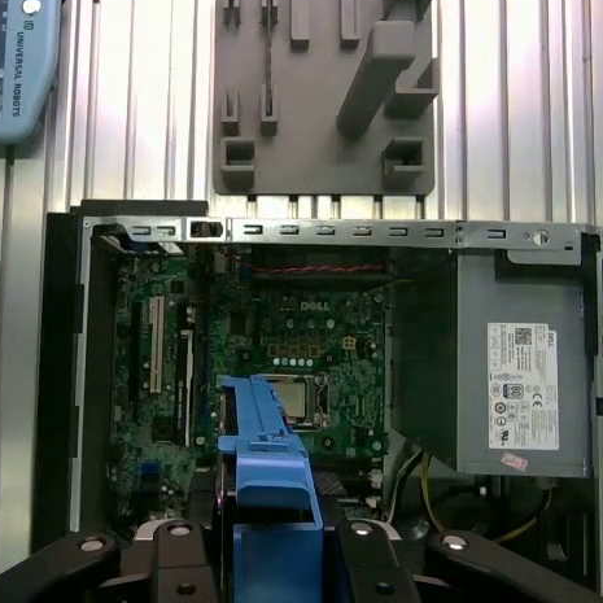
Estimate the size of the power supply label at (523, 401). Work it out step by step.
True size ≈ 7.8 cm
Edge pixels: (523, 323), (523, 449)
Size in pixels = 449 − 323 = 126 px
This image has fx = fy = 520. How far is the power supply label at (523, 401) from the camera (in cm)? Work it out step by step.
Depth = focal length × true size / size in pixels = 520 × 7.8 / 126 = 32.2 cm
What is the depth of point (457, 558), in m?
0.102
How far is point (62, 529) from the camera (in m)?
0.307
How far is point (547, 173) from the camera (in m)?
0.481
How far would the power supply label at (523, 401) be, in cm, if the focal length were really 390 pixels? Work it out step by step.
Depth = focal length × true size / size in pixels = 390 × 7.8 / 126 = 24.1 cm
